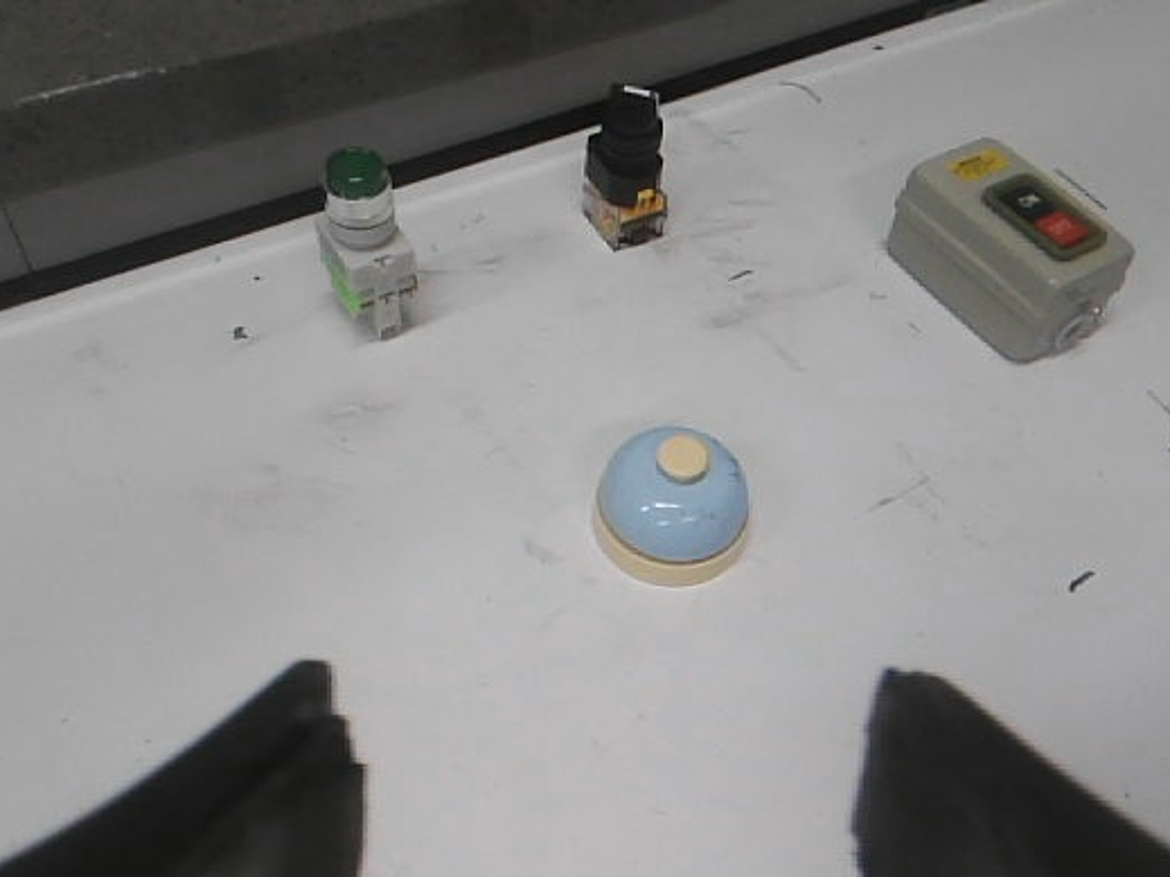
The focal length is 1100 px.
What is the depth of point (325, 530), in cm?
43.1
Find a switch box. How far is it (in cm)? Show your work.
Pixel: (988, 231)
Edges: (913, 170), (1097, 323)
Size in the image = sqrt((1097 - 913)^2 + (323 - 170)^2) = 239 px
Actual size ≈ 11.0 cm
Distance = focal length * actual size / size in the image = 1100 * 11.0 / 239 = 50.6 cm
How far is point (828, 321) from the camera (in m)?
0.52
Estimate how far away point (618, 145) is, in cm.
50.3
